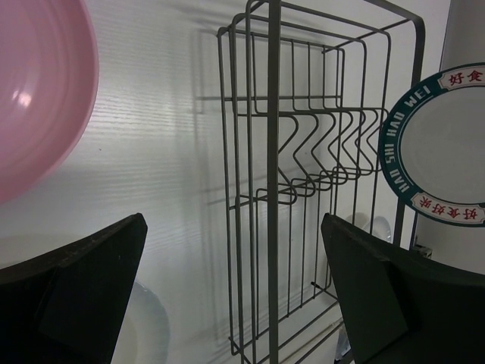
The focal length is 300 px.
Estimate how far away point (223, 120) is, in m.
0.31
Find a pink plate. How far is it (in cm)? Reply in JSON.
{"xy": [49, 68], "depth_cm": 20.1}
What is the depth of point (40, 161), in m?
0.20
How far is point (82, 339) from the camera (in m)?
0.09
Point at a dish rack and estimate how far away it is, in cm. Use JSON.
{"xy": [305, 111], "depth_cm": 37.2}
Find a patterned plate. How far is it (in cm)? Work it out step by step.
Position in the image: (432, 145)
Endpoints: (431, 76), (431, 218)
Size in pixels = 218 - 76 = 142 px
True size: about 15.8 cm
Depth = focal length * true size / size in pixels = 300 * 15.8 / 142 = 33.4 cm
